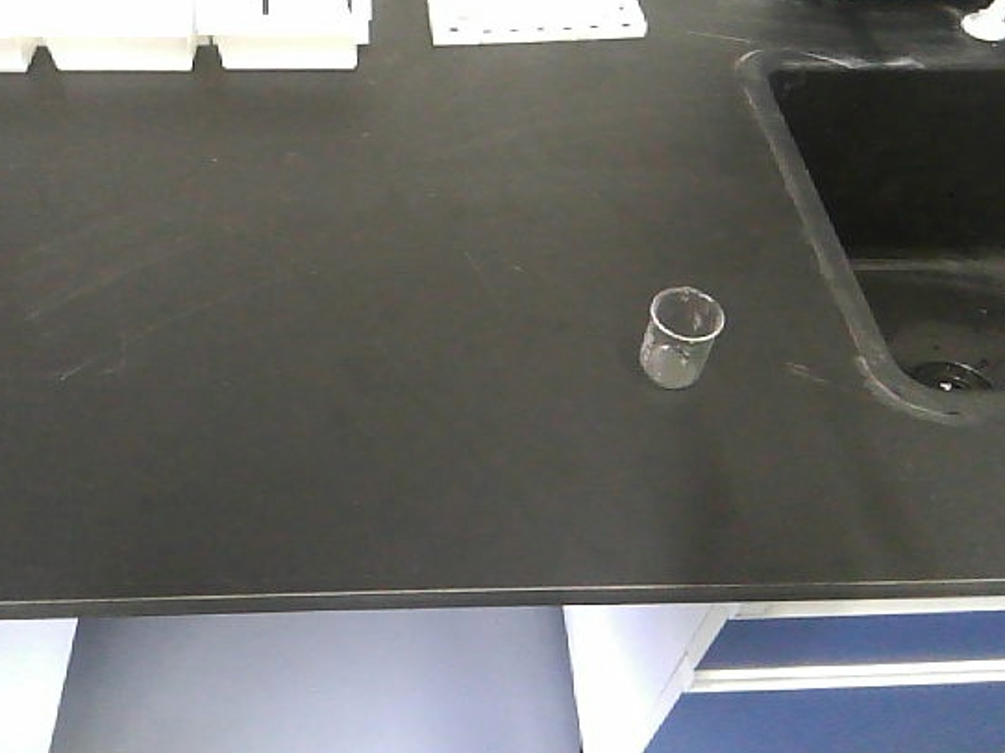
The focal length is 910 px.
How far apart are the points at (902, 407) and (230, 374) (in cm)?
47.4
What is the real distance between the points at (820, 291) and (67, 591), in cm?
57.8
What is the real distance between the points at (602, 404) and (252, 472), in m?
0.243
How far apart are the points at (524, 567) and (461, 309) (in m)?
0.217
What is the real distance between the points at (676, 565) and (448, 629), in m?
0.823
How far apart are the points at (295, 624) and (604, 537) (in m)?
0.864
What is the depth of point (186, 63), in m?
0.884
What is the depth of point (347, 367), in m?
0.657
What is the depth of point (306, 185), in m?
0.789
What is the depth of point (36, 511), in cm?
58.5
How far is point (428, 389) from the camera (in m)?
0.650
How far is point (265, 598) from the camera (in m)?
0.547
